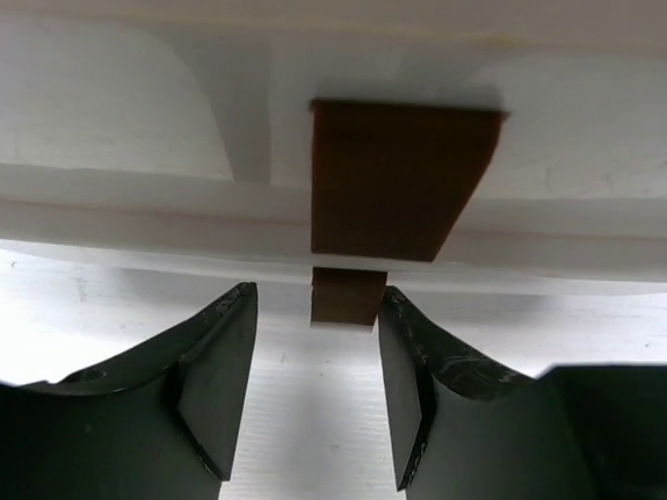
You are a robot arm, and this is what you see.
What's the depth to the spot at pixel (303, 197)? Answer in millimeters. 86 millimeters
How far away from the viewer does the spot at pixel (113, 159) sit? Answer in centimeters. 7.9 centimeters
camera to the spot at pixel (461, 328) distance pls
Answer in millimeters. 258 millimeters
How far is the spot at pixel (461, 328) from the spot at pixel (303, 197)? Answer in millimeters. 196 millimeters
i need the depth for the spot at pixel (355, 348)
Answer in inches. 10.0 inches
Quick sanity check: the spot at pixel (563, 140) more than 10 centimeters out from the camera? No
